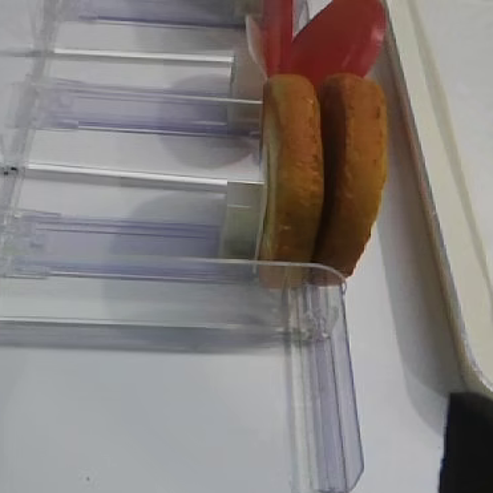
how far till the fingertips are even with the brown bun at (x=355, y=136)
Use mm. 162 mm.
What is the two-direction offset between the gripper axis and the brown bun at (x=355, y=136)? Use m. Right 0.060 m, up 0.032 m.
